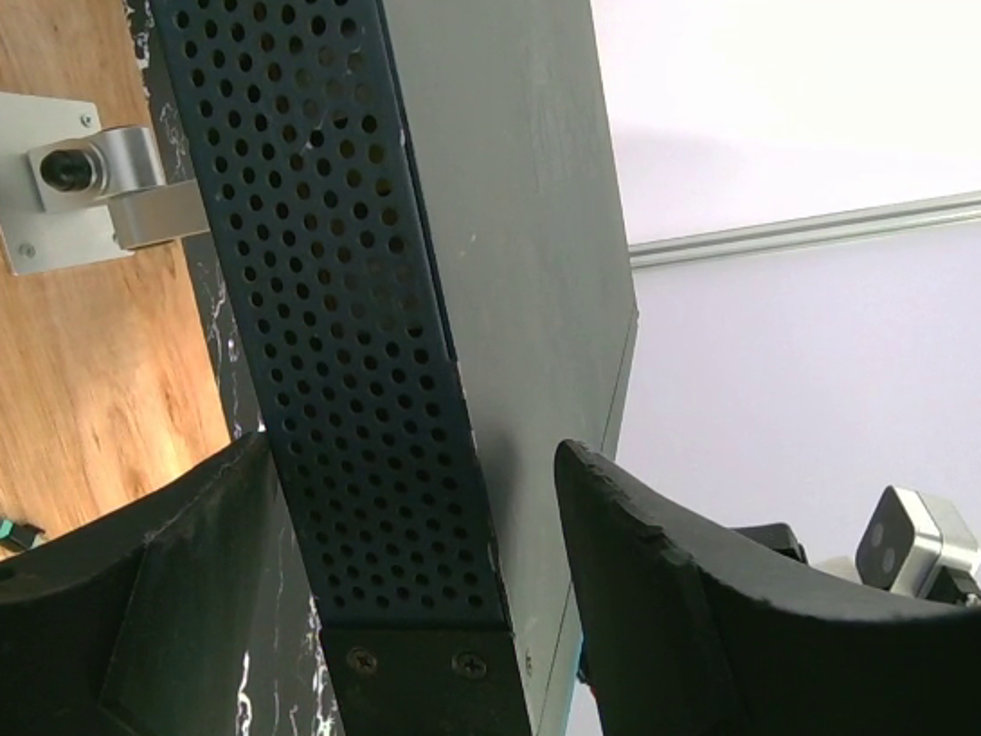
Input: Is the gripper more to the left than the metal bracket is?
(1) Yes (2) No
Output: 2
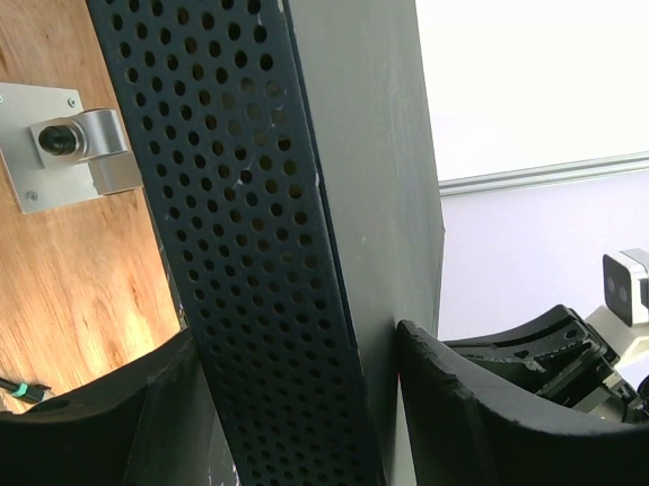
Input: Is the gripper more to the left than the metal bracket near (68, 155) is?
(1) Yes (2) No
Output: 2
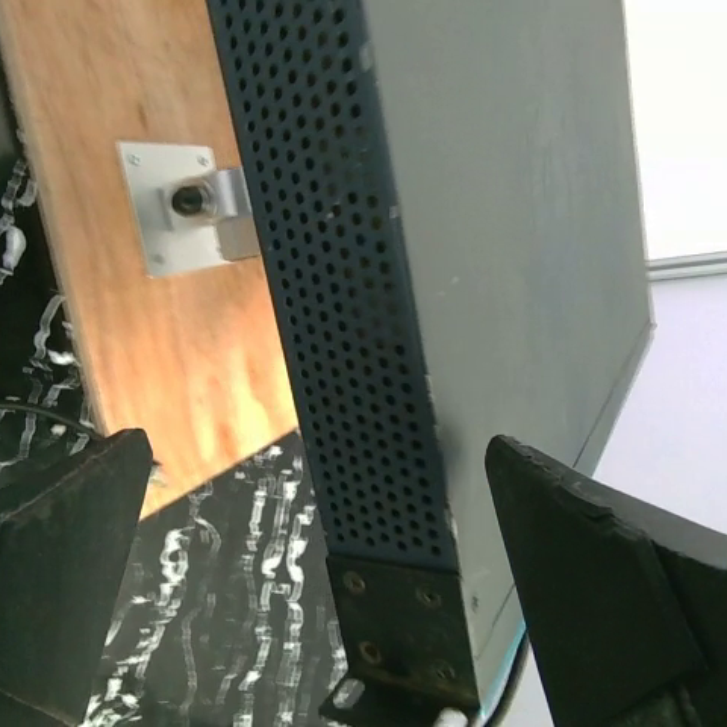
Input: Is the gripper more to the left than the metal bracket near (193, 208) is?
(1) Yes (2) No
Output: 2
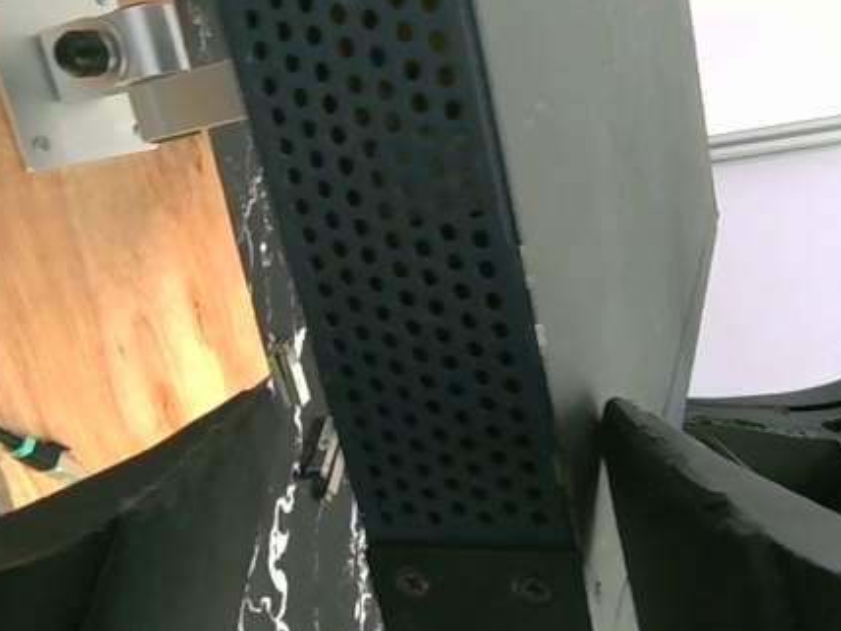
Input: Is the gripper more to the left than the metal bracket near (97, 77) is?
(1) No (2) Yes
Output: 1
